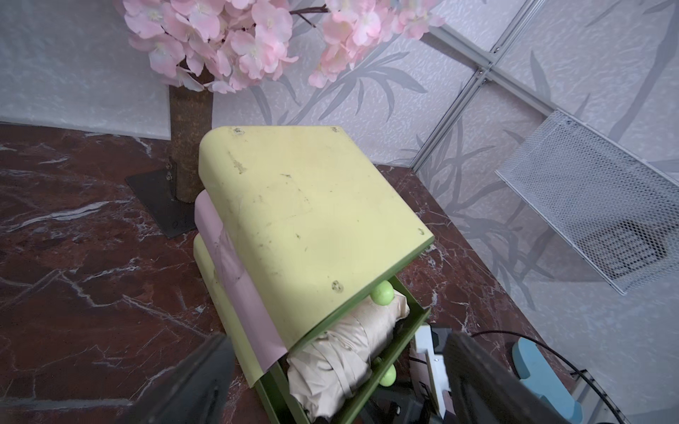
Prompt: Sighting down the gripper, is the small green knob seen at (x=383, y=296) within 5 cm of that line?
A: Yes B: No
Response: B

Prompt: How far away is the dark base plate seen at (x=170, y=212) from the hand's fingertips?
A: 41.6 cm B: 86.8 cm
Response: A

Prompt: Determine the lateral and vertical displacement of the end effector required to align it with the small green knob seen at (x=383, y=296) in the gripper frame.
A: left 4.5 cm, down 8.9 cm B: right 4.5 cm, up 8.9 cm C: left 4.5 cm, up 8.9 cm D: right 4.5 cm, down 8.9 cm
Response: D

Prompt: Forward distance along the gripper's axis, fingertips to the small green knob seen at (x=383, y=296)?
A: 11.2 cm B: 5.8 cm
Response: A

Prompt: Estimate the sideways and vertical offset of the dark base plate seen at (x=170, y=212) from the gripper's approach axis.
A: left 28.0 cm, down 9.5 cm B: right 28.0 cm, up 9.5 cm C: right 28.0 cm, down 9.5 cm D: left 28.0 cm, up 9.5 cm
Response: A

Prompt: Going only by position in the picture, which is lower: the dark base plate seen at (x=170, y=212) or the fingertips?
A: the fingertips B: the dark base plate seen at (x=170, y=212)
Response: A

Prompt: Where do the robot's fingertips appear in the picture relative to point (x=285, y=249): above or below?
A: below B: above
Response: A

